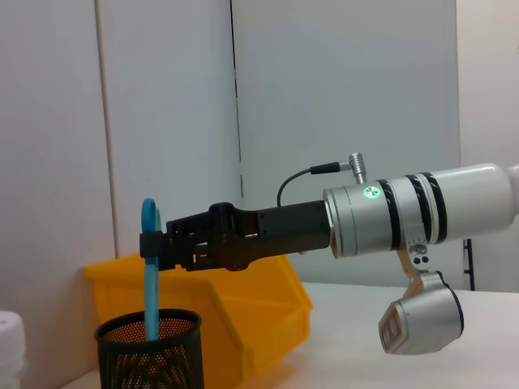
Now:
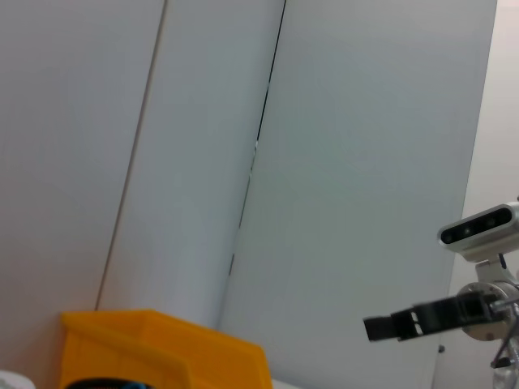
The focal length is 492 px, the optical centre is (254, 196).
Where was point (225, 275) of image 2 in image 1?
[238, 198]
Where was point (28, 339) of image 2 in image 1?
[57, 298]
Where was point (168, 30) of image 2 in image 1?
out of view
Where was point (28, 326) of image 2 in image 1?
[53, 286]
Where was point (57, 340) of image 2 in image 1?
[87, 293]
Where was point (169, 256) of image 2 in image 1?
[175, 191]
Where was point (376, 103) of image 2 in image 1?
out of view
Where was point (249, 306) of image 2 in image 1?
hidden
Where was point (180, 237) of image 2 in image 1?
[181, 170]
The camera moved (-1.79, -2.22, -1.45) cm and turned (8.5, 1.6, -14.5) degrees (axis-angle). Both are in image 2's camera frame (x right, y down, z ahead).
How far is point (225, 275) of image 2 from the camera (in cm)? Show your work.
In image 1: (238, 198)
Lens distortion: small
Corrected for the turn = (238, 198) rotated by (-8.5, -1.6, 14.5) degrees = (215, 265)
Parallax in x = 215 - 225 = -10 px
Pixels from centre = 215 - 254 = -39 px
Depth = (focal length * move right - pixels from centre * move ahead) / parallax = (492 * (-1.79) - (-39) * (-1.45)) / (-10) = (-880.68 - 56.55) / (-10) = -937.23 / (-10) = 93.7 cm
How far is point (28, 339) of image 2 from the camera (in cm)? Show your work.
In image 1: (57, 298)
Lens distortion: small
Corrected for the turn = (57, 298) rotated by (-8.5, -1.6, 14.5) degrees = (4, 320)
Parallax in x = 4 - 28 = -24 px
Pixels from centre = 4 - 254 = -250 px
Depth = (focal length * move right - pixels from centre * move ahead) / parallax = (492 * (-1.79) - (-250) * (-1.45)) / (-24) = (-880.68 - 362.5) / (-24) = -1243.18 / (-24) = 51.8 cm
